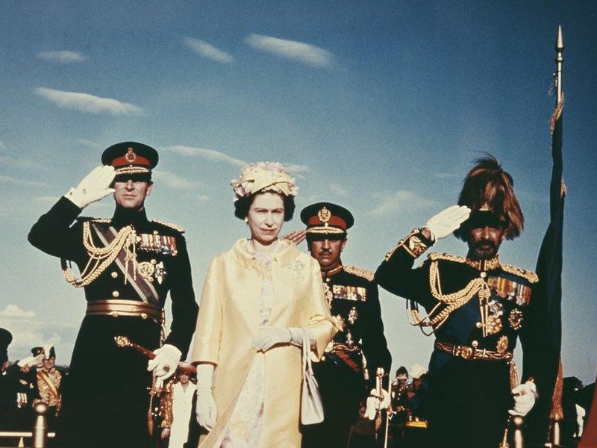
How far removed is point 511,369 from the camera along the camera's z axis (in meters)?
6.89

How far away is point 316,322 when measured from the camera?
5743 mm

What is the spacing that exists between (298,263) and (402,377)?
182 inches

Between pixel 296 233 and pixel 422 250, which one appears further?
pixel 296 233

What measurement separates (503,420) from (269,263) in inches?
85.1

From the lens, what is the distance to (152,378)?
6.78 meters

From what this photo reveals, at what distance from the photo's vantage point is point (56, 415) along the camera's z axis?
8445 mm

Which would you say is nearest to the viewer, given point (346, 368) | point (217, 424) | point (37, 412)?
point (217, 424)

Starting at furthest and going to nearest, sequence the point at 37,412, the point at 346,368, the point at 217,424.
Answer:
the point at 346,368
the point at 37,412
the point at 217,424

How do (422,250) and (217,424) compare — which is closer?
(217,424)

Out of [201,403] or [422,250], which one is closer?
[201,403]

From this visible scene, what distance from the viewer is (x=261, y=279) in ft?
18.9

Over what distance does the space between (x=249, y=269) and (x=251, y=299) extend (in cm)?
21

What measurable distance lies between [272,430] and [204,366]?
1.76 ft

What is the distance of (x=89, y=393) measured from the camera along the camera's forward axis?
21.8 ft

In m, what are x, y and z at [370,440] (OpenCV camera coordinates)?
(0.63, 1.88, 8.18)

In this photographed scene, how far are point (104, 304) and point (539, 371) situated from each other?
322 centimetres

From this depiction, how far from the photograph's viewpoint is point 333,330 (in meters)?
5.75

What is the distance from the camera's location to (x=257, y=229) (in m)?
5.90

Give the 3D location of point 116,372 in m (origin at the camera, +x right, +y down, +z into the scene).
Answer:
(-1.30, 1.06, 6.72)

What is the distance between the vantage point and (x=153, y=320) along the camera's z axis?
271 inches

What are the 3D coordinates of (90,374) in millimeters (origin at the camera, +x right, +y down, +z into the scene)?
(-1479, 1070, 6701)

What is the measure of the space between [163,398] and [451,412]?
206cm
